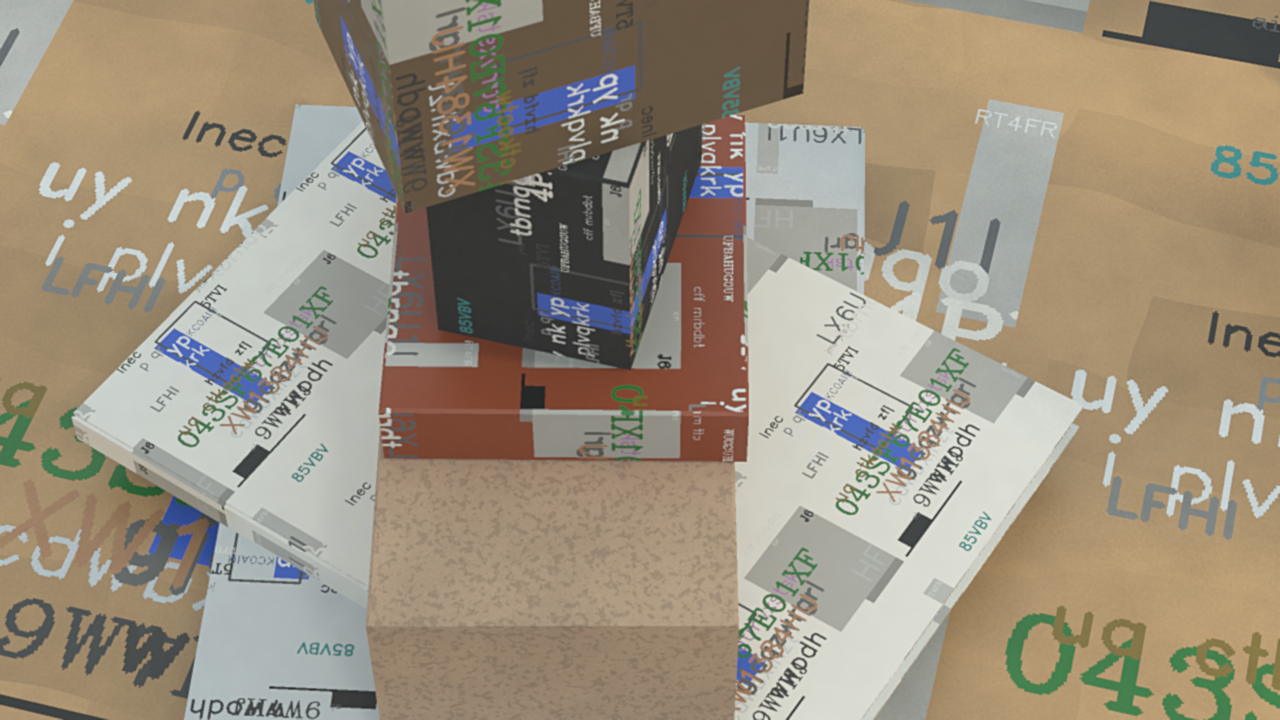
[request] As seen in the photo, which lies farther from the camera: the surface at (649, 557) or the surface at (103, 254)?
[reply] the surface at (103, 254)
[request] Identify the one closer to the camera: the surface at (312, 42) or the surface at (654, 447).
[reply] the surface at (654, 447)
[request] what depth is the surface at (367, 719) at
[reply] ~68.6 centimeters
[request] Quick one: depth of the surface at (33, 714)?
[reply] ~70.4 centimeters
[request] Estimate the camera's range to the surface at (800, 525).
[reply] ~70.9 centimeters
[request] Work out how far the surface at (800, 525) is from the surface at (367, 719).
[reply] ~12.2 centimeters
